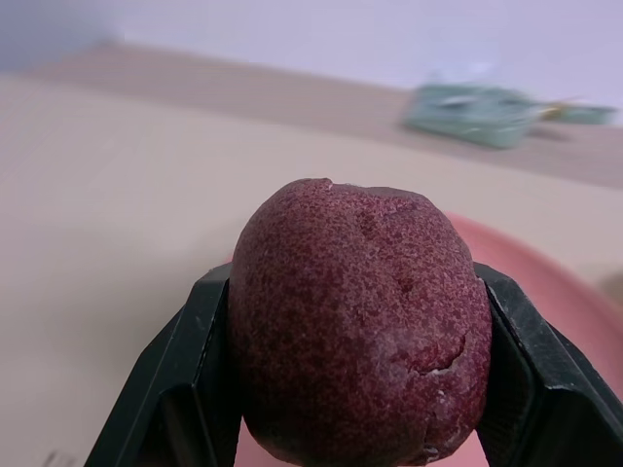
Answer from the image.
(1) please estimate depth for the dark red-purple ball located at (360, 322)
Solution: 57 mm
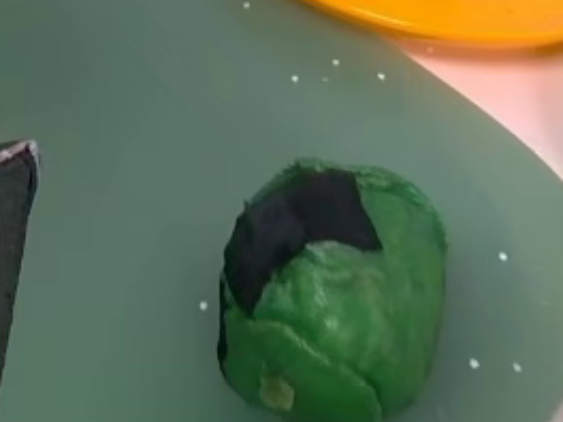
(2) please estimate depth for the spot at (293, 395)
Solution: 183 mm
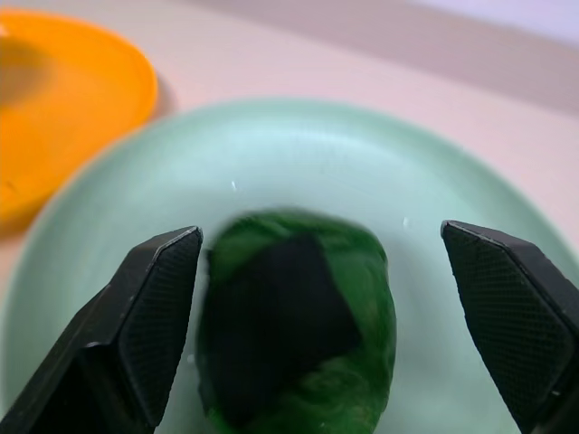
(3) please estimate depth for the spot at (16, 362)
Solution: 103 mm
